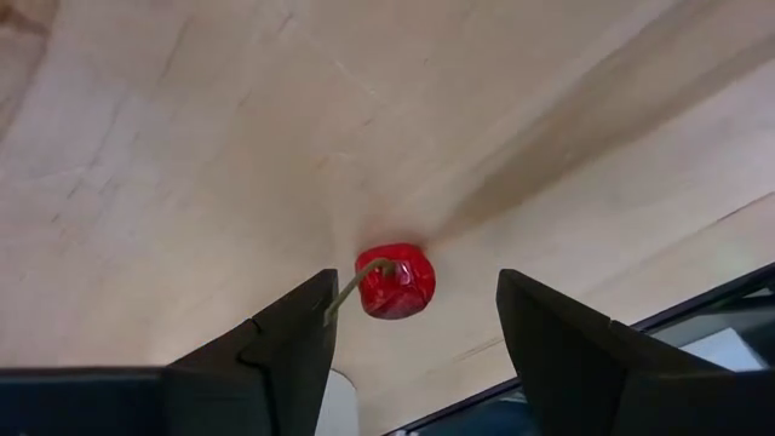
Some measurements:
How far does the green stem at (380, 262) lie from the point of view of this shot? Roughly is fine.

10 cm

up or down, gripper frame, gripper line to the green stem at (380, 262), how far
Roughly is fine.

up: 1 cm

